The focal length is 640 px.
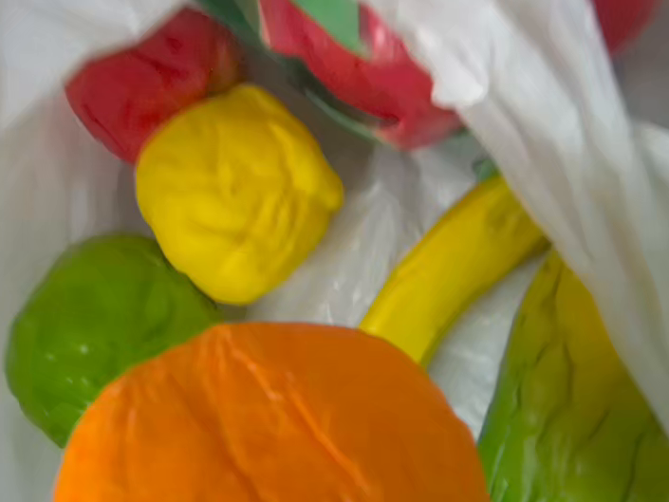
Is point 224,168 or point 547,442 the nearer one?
point 547,442

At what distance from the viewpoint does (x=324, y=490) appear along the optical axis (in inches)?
2.78

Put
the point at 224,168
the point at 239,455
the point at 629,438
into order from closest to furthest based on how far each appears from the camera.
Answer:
the point at 239,455, the point at 629,438, the point at 224,168

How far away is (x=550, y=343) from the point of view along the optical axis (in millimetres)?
172

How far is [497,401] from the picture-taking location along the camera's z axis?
184 millimetres

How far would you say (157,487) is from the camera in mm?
68

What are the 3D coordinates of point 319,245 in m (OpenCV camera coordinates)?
(-0.007, -0.002, 0.237)

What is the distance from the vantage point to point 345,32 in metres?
0.165

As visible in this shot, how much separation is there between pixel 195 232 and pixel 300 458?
0.140 meters

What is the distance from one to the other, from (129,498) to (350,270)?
0.170 metres

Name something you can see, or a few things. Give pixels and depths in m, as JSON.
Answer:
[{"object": "dragon fruit", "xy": [342, 57], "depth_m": 0.174}]

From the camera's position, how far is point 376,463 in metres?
0.074

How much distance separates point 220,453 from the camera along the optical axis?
0.072m

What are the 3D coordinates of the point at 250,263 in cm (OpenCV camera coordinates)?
(-2.9, 0.3, 20.7)

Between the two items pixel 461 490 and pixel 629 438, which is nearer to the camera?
pixel 461 490

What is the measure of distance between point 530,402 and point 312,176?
90 mm

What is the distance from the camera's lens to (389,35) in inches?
6.02
